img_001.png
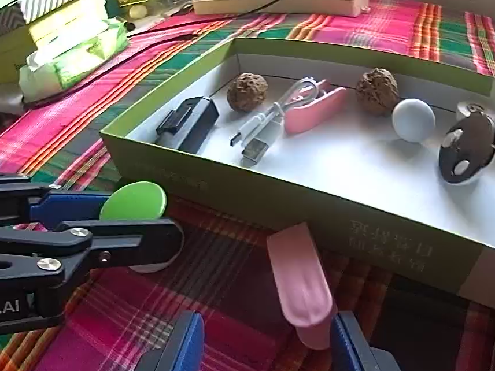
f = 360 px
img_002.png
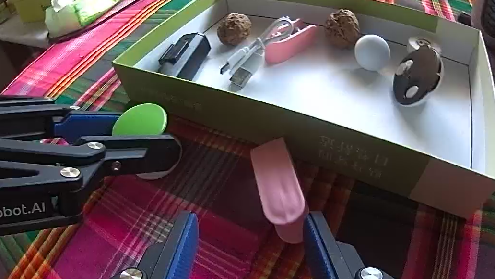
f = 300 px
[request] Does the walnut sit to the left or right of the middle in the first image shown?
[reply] right
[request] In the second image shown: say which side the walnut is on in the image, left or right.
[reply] right
